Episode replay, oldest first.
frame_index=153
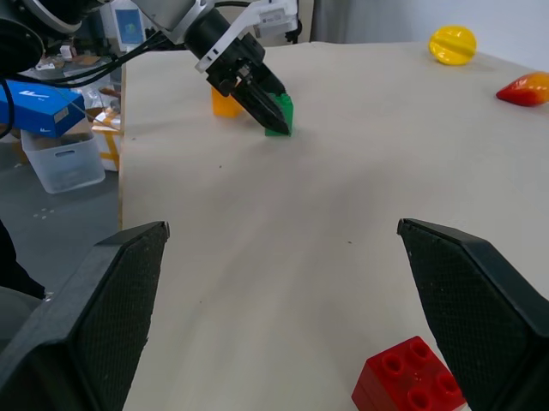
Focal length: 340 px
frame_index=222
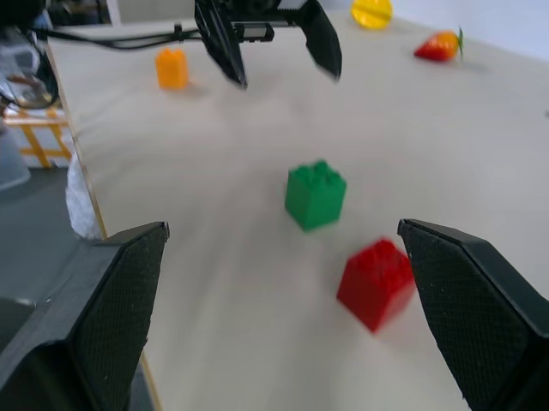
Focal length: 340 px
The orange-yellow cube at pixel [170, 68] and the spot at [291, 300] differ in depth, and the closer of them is the spot at [291, 300].
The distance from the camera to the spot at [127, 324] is 7.2 centimetres.
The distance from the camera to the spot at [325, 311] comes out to 19.7 centimetres.
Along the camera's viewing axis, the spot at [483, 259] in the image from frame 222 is 7.0 centimetres out.
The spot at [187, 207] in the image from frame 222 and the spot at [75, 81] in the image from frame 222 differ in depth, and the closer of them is the spot at [187, 207] in the image from frame 222.
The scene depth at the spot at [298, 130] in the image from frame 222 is 36.5 centimetres.
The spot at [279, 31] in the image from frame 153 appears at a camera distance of 33.0 centimetres.
